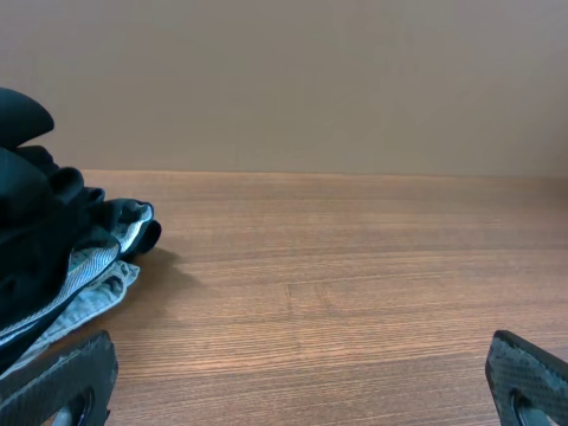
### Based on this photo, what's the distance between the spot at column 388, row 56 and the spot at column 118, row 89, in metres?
roughly 0.383 metres

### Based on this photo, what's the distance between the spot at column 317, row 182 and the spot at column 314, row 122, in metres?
roughly 0.093 metres

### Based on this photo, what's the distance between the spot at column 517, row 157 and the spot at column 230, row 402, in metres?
roughly 0.664 metres

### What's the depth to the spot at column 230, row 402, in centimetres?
The spot at column 230, row 402 sits about 27.1 centimetres away.

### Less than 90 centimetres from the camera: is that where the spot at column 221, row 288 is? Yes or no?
yes

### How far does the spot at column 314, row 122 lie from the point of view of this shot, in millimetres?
593 millimetres.

